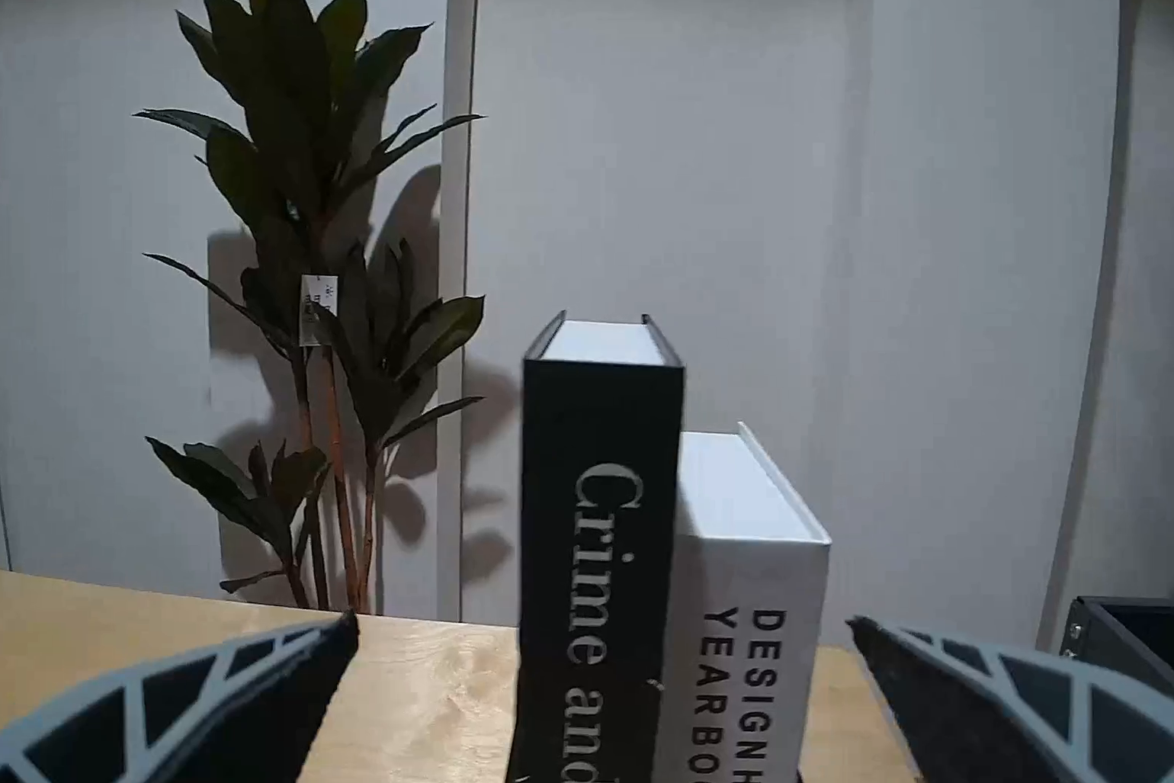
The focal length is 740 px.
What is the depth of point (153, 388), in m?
1.708
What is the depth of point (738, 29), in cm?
149.3
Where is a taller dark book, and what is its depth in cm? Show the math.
Location: (597, 715)
Edge pixels: (516, 706), (658, 713)
Size in the image = √((658 − 516)² + (713 − 706)²) = 142 px
Physical size ≈ 3.9 cm
Depth = focal length × physical size / size in the image = 740 × 3.9 / 142 = 20.3 cm
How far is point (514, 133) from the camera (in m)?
1.565
